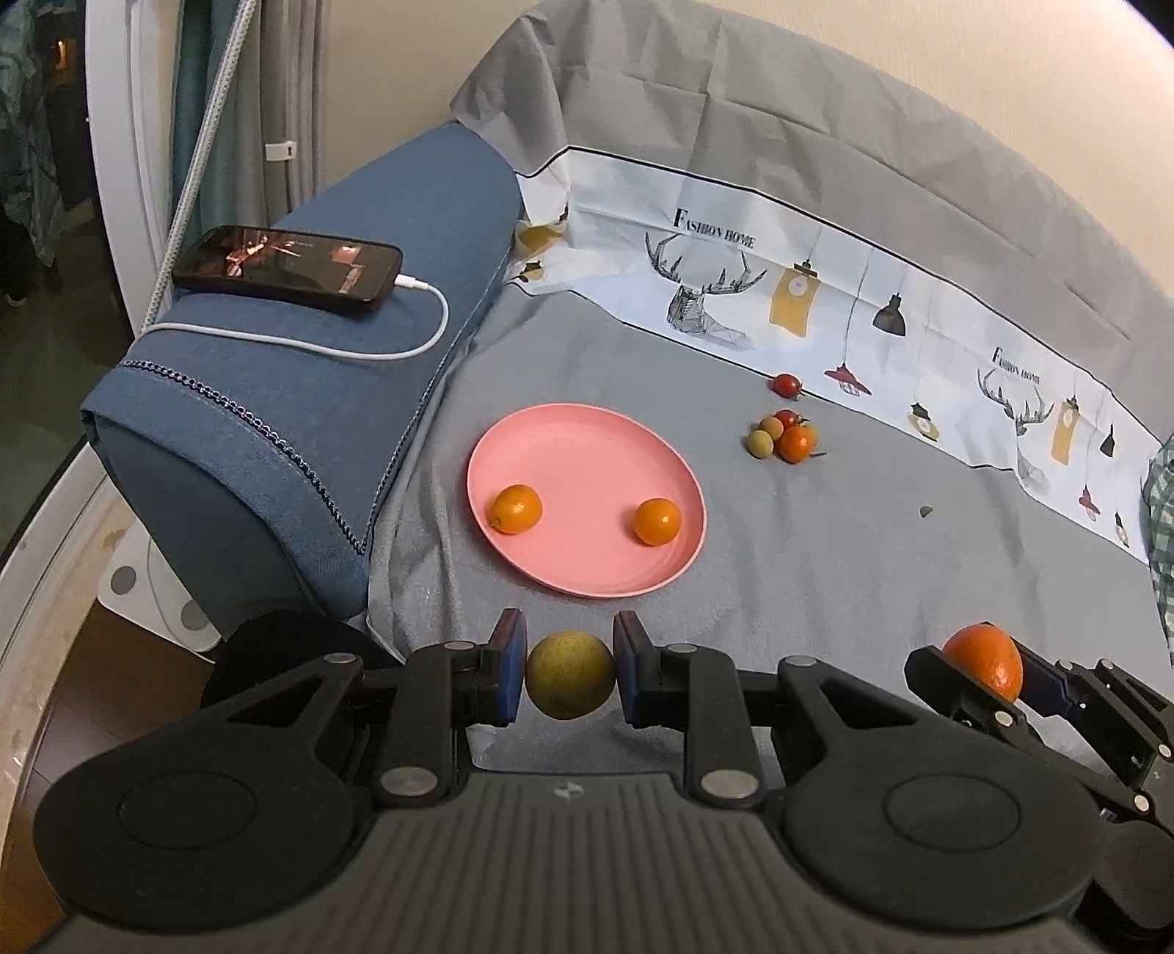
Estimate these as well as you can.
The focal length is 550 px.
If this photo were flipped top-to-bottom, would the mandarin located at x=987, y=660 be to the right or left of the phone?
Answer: right
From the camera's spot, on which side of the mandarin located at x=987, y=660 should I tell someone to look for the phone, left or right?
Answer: left
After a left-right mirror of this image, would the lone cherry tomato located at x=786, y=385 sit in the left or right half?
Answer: left
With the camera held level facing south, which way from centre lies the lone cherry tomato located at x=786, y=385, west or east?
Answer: west
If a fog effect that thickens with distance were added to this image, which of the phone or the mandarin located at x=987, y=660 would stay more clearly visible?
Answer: the mandarin
